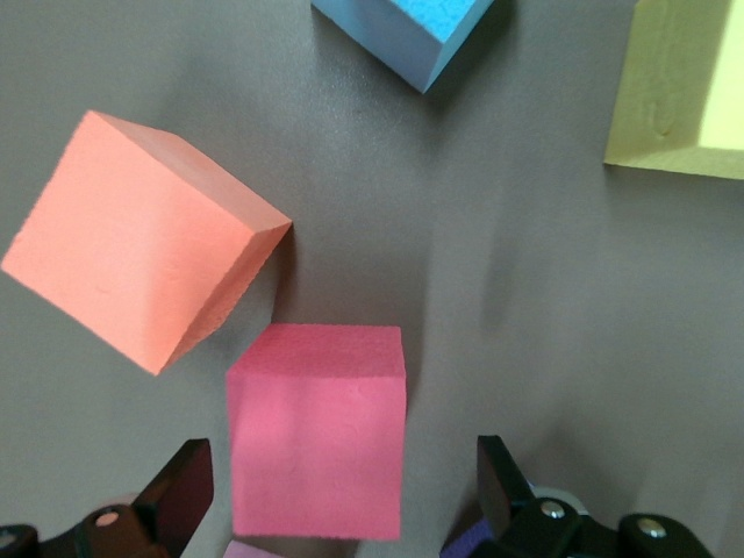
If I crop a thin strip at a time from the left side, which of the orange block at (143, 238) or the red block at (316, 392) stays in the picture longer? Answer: the red block
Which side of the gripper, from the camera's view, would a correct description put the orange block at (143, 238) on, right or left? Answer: left
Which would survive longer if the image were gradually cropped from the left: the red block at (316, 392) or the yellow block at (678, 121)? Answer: the yellow block
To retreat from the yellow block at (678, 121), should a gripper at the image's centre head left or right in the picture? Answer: left
